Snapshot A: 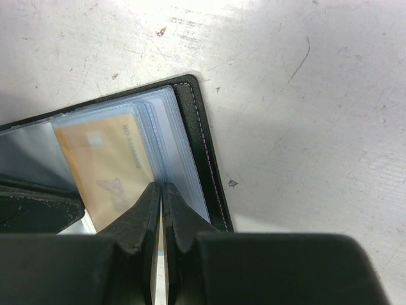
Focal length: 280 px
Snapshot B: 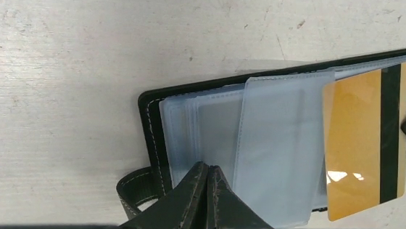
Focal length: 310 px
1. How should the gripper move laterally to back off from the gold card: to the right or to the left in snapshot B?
left
